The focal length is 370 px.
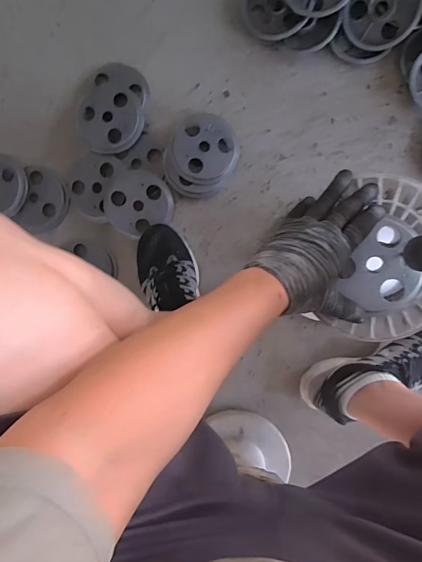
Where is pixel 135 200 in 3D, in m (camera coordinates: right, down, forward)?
(-0.137, -0.145, 0.675)

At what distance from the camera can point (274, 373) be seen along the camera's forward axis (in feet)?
2.281

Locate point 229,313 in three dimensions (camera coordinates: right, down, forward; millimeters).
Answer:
(16, 27, 313)

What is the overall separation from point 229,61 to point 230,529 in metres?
0.716

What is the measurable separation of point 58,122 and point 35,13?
8.56 inches

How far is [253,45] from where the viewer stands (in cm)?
67.2

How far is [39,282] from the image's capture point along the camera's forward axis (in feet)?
0.864

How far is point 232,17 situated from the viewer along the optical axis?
0.677 m

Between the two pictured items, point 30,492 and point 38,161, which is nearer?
point 30,492

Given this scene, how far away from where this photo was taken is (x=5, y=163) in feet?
2.287

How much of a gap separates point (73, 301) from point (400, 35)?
70.1cm

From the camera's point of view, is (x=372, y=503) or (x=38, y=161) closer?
(x=372, y=503)

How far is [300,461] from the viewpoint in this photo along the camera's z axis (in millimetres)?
737

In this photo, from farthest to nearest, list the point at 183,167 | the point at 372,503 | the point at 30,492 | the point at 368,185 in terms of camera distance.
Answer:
the point at 183,167, the point at 368,185, the point at 372,503, the point at 30,492

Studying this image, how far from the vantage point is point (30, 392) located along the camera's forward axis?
253mm

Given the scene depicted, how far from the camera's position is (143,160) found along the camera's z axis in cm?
68.3

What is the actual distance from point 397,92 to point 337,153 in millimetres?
147

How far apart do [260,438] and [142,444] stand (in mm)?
515

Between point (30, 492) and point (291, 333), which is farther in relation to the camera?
point (291, 333)

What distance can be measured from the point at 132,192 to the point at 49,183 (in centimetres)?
16.8

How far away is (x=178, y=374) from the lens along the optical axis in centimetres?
26.7

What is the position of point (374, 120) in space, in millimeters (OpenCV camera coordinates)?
(296, -289, 667)

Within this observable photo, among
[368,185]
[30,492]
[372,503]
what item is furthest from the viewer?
[368,185]
